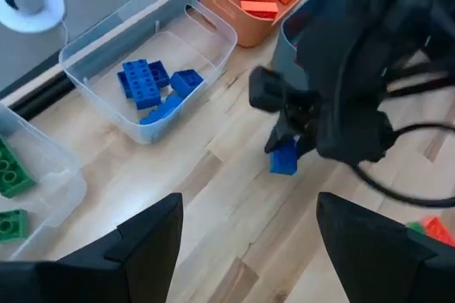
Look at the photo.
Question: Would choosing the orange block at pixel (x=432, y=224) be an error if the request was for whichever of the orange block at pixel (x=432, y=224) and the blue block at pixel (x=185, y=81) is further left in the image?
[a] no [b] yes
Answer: [b] yes

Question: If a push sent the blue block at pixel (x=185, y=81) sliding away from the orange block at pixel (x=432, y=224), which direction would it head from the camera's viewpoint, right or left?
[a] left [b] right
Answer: [a] left

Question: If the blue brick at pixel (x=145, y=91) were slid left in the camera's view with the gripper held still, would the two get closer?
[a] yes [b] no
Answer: [b] no

